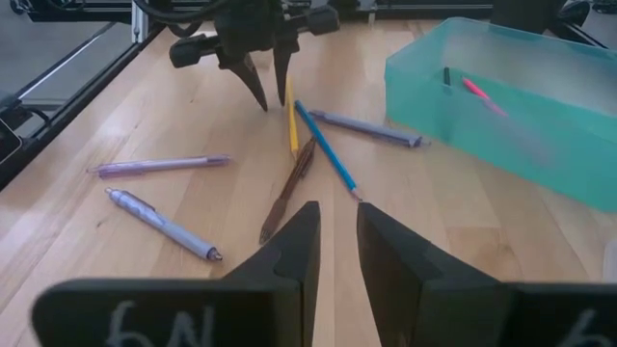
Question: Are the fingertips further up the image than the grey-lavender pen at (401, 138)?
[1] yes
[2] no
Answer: [2] no

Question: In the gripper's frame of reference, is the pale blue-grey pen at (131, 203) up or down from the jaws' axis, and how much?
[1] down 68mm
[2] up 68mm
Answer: [1] down 68mm

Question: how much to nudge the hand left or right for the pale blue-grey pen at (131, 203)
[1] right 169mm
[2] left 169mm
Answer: [2] left 169mm

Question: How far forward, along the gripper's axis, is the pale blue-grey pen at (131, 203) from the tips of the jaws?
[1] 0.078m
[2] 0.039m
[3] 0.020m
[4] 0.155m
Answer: [4] 0.155m

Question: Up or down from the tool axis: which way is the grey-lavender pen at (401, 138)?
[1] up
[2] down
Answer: [2] down

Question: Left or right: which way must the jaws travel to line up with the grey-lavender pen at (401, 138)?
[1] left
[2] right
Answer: [2] right

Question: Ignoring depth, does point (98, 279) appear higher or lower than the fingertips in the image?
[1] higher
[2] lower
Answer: [2] lower

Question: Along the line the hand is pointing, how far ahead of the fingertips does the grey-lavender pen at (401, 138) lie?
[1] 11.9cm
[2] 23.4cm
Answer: [2] 23.4cm

